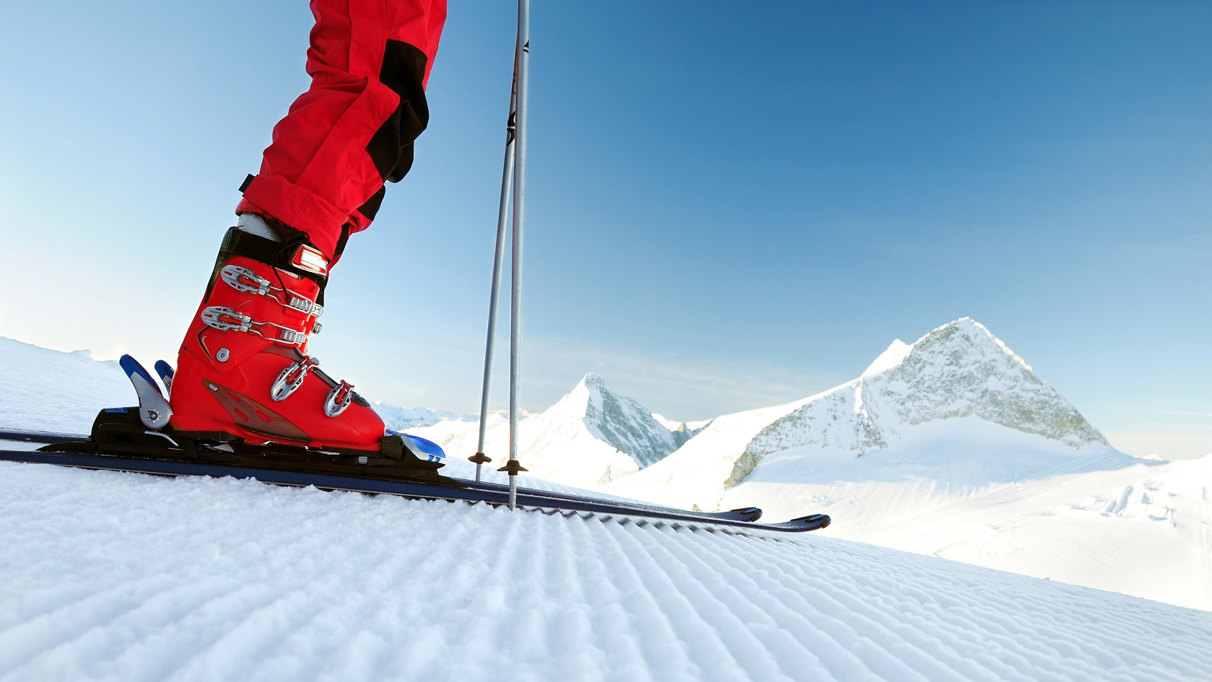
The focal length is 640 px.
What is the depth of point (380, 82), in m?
0.841
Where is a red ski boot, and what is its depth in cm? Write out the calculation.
Pixel: (264, 356)
Opposite edges: (230, 230), (289, 444)
Size in the image = √((289 - 230)² + (444 - 230)²) = 222 px
Physical size ≈ 28.2 cm
Distance = focal length × physical size / size in the image = 640 × 28.2 / 222 = 81.3 cm
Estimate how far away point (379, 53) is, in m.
0.842
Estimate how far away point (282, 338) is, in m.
0.843
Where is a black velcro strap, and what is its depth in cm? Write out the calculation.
Pixel: (266, 252)
Opposite edges: (223, 239), (325, 278)
Size in the image = √((325 - 223)² + (278 - 239)²) = 109 px
Physical size ≈ 13.7 cm
Distance = focal length × physical size / size in the image = 640 × 13.7 / 109 = 80.4 cm
